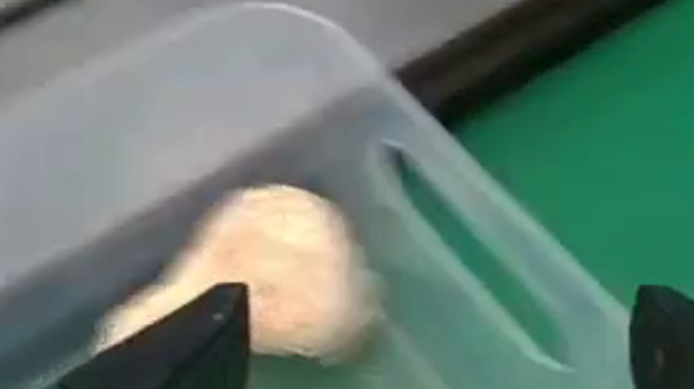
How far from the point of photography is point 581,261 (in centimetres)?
22.1

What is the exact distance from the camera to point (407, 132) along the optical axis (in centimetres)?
16.2

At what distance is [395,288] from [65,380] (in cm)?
12.8

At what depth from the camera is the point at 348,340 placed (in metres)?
0.184

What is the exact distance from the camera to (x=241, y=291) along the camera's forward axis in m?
0.110

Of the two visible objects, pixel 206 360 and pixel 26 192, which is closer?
pixel 206 360

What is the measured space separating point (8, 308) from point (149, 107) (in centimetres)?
5.9

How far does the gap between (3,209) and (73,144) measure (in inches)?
0.89

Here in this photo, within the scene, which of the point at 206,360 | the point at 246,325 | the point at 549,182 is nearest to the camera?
the point at 206,360

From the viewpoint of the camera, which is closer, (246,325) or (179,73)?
(246,325)

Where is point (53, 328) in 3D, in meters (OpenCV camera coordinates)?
(-0.074, 0.034, 0.203)

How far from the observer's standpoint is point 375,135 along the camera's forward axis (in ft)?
0.572

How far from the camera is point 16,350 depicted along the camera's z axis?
0.201m

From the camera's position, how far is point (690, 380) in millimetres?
88

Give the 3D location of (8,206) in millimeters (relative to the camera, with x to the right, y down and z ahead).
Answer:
(-81, 3, 194)

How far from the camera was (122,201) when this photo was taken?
0.632 ft

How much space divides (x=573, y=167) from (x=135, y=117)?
12.7 centimetres

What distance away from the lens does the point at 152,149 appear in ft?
0.652

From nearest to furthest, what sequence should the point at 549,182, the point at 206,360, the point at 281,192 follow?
the point at 206,360, the point at 281,192, the point at 549,182

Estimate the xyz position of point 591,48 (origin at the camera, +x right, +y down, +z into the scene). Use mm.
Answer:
(82, -49, 267)

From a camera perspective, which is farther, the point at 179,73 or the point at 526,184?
the point at 526,184

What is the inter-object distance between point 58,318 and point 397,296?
85mm
